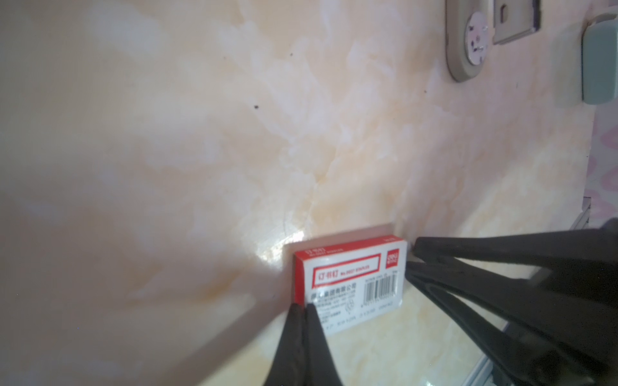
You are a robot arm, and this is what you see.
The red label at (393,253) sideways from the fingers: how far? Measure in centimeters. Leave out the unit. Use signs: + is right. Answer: +5.3
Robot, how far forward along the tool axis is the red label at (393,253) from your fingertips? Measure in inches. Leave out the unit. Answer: 1.2
